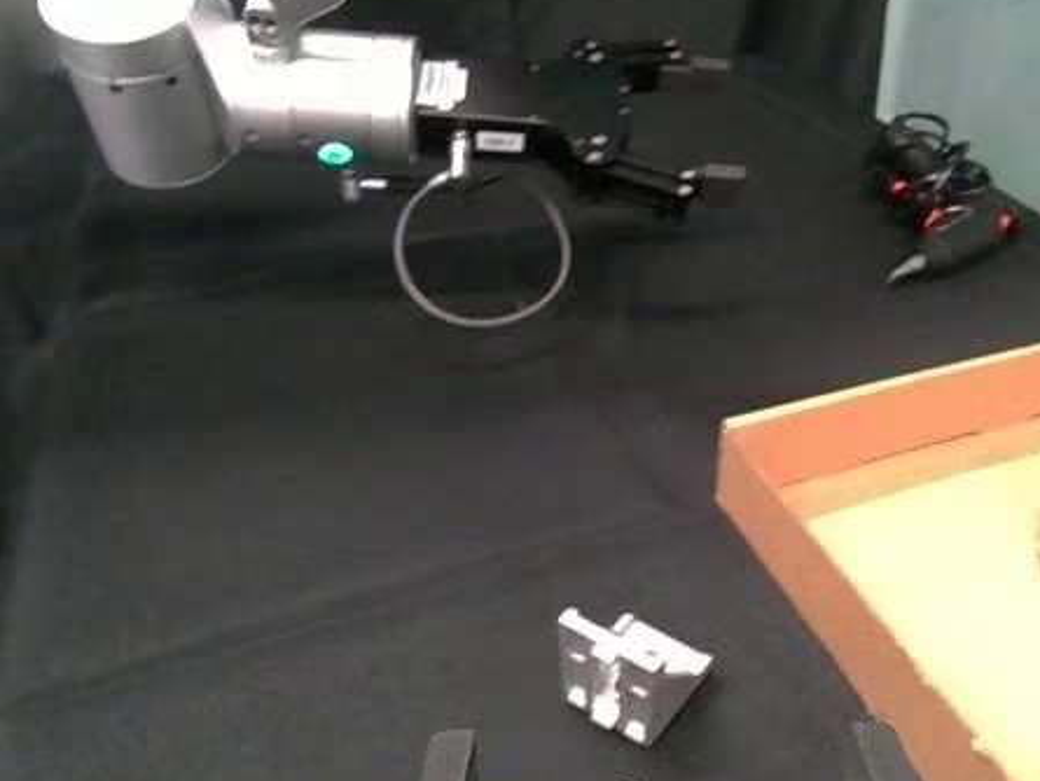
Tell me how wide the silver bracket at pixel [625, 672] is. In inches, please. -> 1.8 inches
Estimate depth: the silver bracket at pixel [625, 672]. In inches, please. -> 10.7 inches
